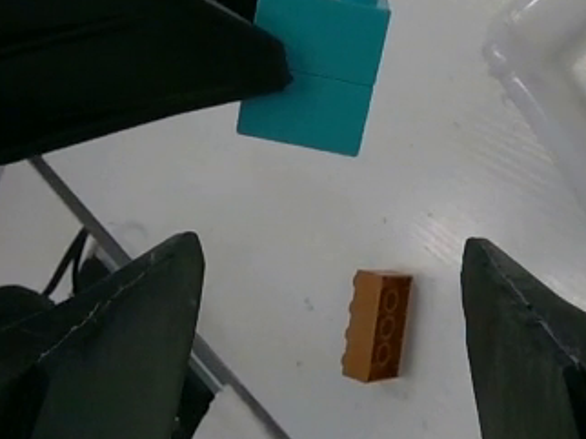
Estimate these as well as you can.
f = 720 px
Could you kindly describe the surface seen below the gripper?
A white tabletop

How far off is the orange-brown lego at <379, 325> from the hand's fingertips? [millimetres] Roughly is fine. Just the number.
282

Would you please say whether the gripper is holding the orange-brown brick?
No, it isn't holding it

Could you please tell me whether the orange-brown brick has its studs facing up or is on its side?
On its side

